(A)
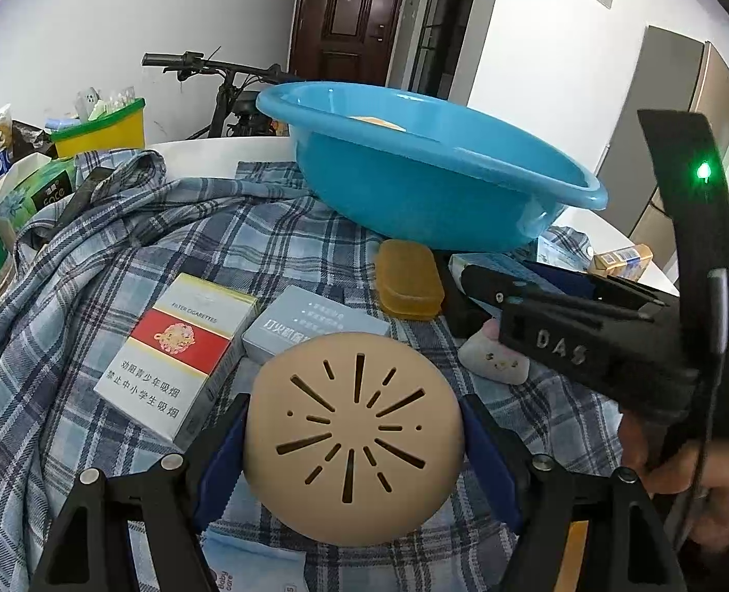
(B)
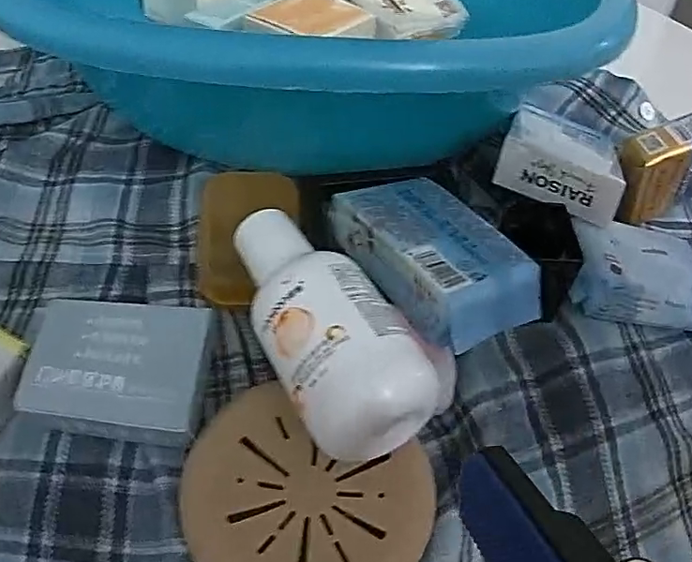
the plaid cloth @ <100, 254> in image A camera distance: 0.156 m.
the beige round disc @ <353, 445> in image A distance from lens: 0.093 m.
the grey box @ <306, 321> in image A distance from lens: 0.162 m.
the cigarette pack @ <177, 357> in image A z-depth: 0.129 m.
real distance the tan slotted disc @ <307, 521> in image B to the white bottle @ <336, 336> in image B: 0.059 m.
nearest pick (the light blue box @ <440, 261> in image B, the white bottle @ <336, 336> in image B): The white bottle.
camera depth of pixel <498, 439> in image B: 0.194 m.
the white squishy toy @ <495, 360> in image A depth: 0.169 m.
